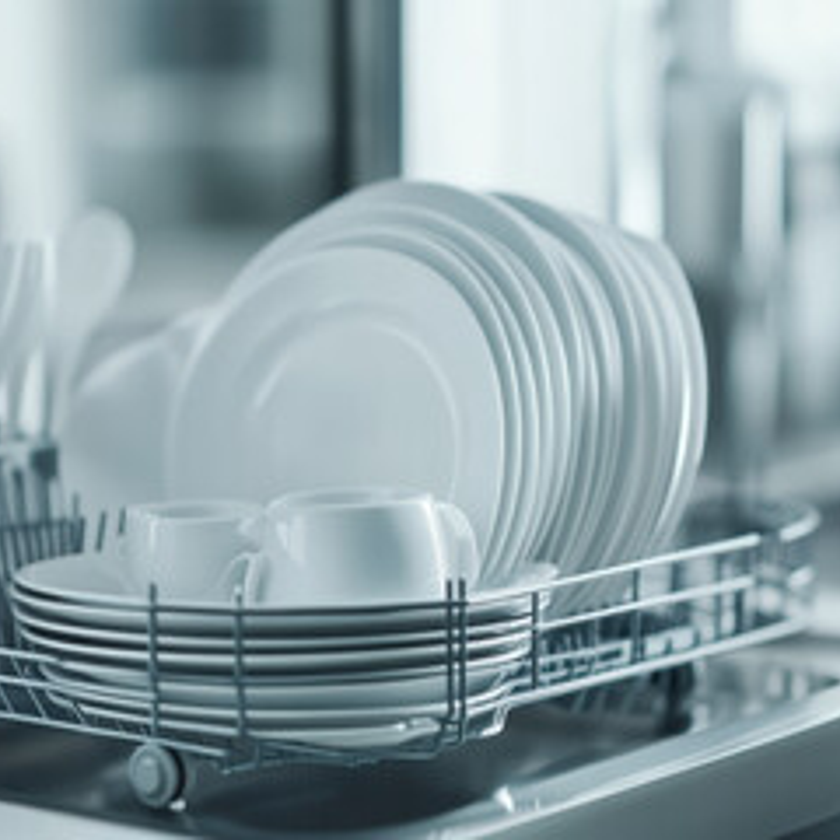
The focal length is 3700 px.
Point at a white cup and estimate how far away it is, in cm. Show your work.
Position in the image: (358, 547)
Opposite edges: (253, 561), (477, 544)
Size in the image = sqrt((477 - 253)**2 + (561 - 544)**2) = 225 px
Real size ~ 8.9 cm
Depth = focal length * real size / size in the image = 3700 * 8.9 / 225 = 146.4 cm
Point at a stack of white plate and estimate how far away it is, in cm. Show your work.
Position in the image: (460, 372)
Opposite edges: (201, 344), (705, 400)
Size in the image = sqrt((705 - 201)**2 + (400 - 344)**2) = 507 px
Real size ~ 22.7 cm
Depth = focal length * real size / size in the image = 3700 * 22.7 / 507 = 165.7 cm
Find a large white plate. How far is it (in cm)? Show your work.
Position in the image: (124, 610)
Opposite edges: (12, 596), (544, 603)
Size in the image = sqrt((544 - 12)**2 + (603 - 596)**2) = 532 px
Real size ~ 21.3 cm
Depth = focal length * real size / size in the image = 3700 * 21.3 / 532 = 148.1 cm
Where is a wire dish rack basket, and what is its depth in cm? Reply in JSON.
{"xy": [19, 509], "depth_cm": 172.2}
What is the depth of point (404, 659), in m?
1.440
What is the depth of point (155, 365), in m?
1.744
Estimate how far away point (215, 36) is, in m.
2.111
